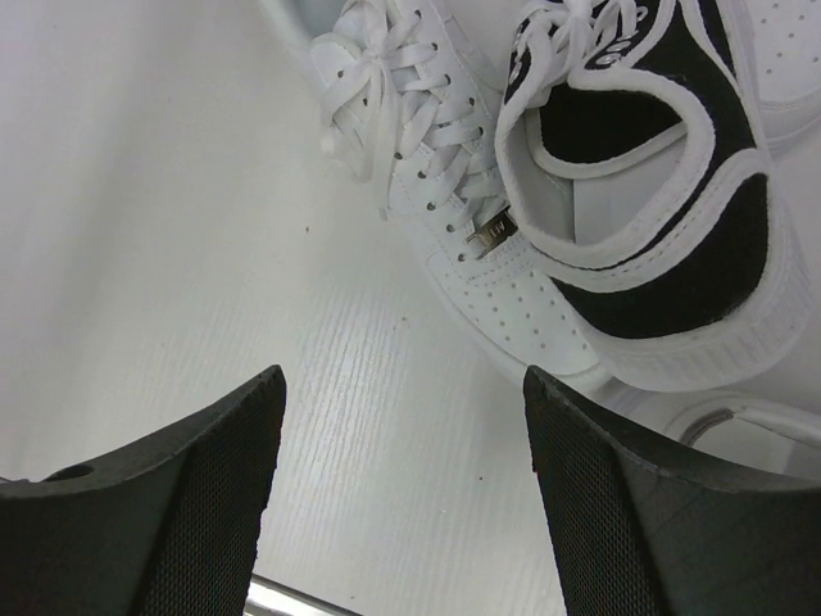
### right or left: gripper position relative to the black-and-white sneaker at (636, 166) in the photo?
left

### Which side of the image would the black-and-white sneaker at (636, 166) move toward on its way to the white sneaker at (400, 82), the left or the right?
left

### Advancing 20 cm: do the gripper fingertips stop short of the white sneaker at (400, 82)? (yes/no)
No.

